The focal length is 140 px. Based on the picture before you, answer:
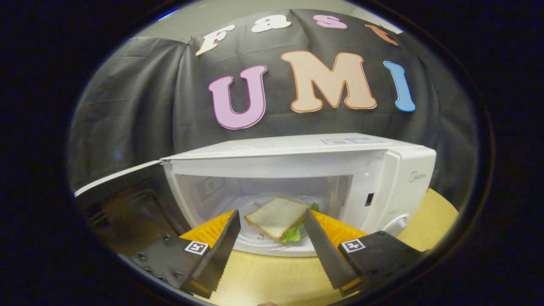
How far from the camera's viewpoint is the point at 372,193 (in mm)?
136

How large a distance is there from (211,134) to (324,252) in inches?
25.35

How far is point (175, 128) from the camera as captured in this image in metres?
0.637

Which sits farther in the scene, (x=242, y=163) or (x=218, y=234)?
(x=242, y=163)

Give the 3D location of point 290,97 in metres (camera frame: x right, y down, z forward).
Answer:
(0.063, -0.249, 0.465)

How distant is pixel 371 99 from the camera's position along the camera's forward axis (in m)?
0.392

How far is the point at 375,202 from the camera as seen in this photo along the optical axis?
13.3 cm

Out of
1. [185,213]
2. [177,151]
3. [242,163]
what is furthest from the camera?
[177,151]

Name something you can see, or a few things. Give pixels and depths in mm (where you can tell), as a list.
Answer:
- pale wooden table (272,276)
- boxy white microwave oven (297,170): 143 mm

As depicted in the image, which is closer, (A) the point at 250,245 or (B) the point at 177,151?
(A) the point at 250,245

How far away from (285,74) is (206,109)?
40.5cm

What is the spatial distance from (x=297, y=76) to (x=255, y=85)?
0.170m

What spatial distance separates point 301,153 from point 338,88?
0.450 m

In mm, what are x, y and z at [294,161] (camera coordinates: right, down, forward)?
(22, 6, 141)

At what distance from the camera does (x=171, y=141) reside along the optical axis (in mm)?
637

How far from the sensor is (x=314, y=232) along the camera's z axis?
108mm

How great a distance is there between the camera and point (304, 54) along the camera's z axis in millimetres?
394

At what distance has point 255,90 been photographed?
486 mm
